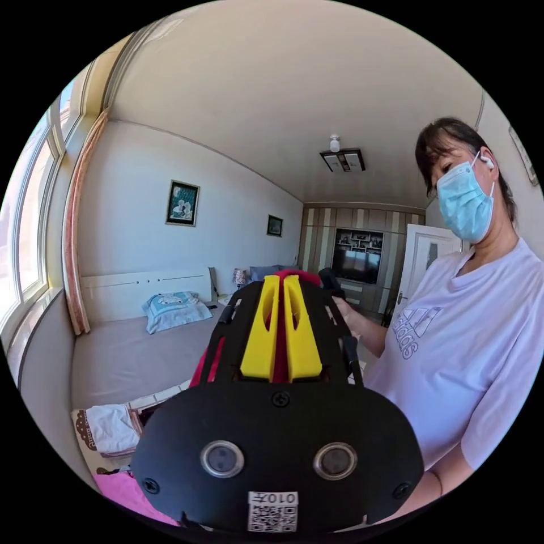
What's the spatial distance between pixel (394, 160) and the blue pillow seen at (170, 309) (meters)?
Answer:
3.806 meters
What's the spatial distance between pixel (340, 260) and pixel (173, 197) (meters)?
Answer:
4.107 meters
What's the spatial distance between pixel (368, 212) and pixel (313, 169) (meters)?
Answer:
2.146 meters
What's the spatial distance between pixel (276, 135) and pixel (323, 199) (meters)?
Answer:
2.766 meters
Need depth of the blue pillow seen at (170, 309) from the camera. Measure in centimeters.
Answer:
162.4 centimeters
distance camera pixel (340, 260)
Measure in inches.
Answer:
165.9 inches
